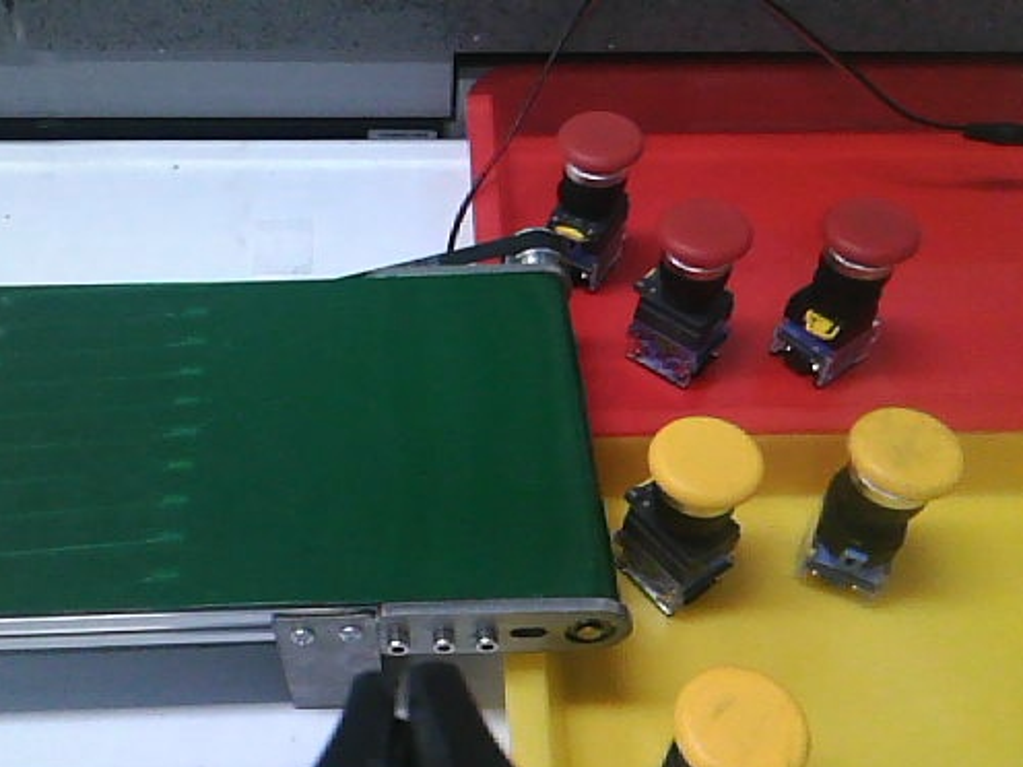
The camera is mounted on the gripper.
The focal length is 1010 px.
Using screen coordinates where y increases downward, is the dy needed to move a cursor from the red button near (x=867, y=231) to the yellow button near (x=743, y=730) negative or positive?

Positive

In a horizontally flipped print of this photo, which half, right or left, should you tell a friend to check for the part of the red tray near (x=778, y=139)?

Left

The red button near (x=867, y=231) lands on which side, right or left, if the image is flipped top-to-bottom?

Right

